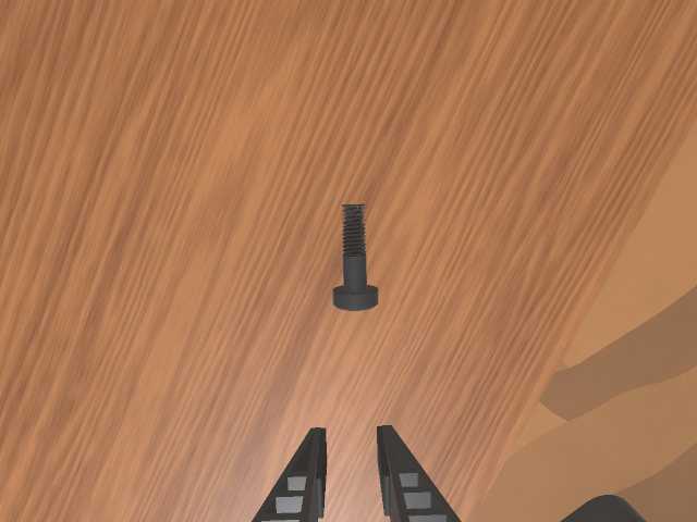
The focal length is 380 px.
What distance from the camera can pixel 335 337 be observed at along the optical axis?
13.5 centimetres

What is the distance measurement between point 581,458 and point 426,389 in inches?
2.78

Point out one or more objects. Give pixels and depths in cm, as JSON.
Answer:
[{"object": "bolt", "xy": [354, 265], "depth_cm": 12.0}]

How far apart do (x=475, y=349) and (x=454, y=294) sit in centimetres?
2.3

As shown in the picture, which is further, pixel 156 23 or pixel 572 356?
pixel 572 356

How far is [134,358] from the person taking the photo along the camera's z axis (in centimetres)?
13.4

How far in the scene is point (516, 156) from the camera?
12.7 cm

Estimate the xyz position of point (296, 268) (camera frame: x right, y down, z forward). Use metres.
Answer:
(-0.018, 0.002, 0.131)

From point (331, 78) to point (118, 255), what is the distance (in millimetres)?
93

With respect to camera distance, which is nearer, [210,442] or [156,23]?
[156,23]

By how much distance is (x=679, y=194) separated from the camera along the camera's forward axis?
5.26 inches

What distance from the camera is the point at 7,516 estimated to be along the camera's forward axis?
0.143m

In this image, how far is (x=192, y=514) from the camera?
0.145 metres

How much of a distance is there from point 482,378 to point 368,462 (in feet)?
0.177

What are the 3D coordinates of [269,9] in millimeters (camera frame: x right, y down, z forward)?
(-25, -79, 118)

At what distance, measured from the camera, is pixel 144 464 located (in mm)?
141

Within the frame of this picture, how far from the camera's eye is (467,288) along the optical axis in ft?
0.440
